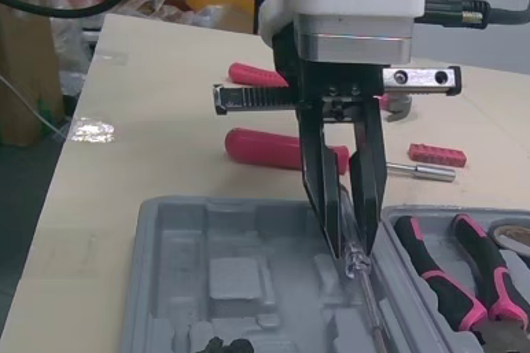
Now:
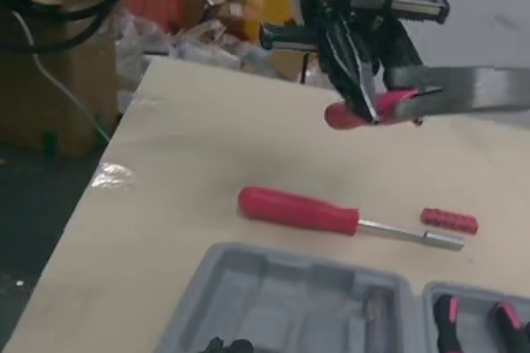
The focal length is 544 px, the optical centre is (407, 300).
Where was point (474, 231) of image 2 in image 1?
[462, 163]
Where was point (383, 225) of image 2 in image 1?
hidden
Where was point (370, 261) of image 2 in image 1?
hidden
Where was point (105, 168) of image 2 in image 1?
[82, 127]
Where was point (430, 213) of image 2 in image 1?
[417, 148]
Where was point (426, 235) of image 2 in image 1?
[417, 169]
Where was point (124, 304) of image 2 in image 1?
[124, 248]
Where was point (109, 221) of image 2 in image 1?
[91, 174]
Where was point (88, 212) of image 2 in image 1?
[68, 166]
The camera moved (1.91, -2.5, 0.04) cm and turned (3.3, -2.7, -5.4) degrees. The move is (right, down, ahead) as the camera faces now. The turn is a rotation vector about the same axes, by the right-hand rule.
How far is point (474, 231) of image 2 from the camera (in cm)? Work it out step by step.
Match in image 1: (462, 163)
Lens distortion: small
Without the rotation = (462, 163) rotated by (-3.3, 2.7, 5.4) degrees = (498, 202)
Parallax in y = 202 − 231 = -29 px
Pixels from centre = 202 − 300 = -98 px
Depth = (focal length × move down − pixels from centre × move ahead) / parallax = (544 × (-2.5) − (-98) × 0.04) / (-29) = (-1360 − (-3.92)) / (-29) = -1356.08 / (-29) = 46.8 cm
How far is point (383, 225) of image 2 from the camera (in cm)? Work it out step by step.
Match in image 1: hidden, so can't triangulate
Depth by eye ≈ 41.8 cm
